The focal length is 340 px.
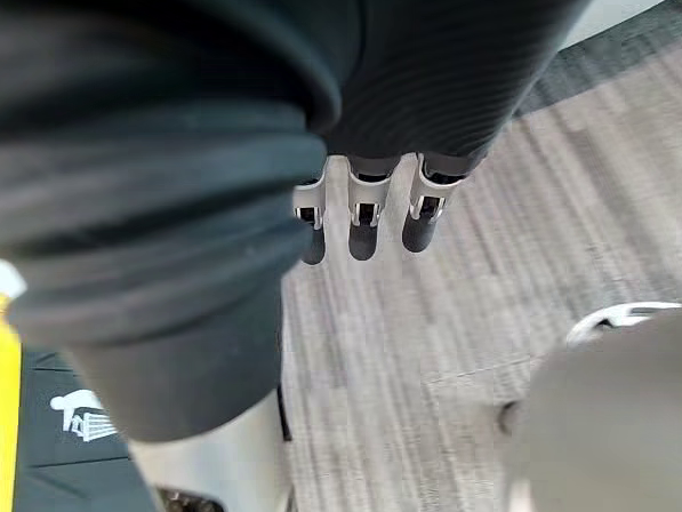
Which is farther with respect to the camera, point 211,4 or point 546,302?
point 546,302

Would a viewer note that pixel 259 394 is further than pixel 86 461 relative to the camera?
No

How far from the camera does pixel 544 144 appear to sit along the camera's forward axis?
1.957 ft

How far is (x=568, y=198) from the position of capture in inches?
21.73

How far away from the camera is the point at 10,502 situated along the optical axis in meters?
0.337

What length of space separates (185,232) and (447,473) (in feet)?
1.898

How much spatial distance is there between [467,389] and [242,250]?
1.800ft

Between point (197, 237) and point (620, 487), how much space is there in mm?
201

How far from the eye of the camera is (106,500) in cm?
43.7

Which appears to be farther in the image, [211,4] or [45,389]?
[45,389]

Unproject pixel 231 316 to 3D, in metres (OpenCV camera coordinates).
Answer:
(-0.017, 0.009, 0.053)

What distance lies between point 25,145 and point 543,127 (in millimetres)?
717

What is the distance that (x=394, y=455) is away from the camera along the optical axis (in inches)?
20.82

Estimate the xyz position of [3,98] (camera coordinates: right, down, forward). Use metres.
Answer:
(-0.034, -0.016, 0.035)

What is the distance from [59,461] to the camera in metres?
0.405

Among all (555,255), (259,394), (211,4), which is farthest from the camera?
(555,255)

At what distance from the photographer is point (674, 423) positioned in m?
0.136

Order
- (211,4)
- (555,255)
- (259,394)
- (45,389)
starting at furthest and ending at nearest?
(555,255)
(45,389)
(259,394)
(211,4)

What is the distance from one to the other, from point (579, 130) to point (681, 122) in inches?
5.22

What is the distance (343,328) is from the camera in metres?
0.637

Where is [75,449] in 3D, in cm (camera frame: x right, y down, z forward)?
(-34.5, 25.2, 42.7)

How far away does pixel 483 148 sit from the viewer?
0.090 metres

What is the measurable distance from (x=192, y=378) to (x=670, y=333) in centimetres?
20.4
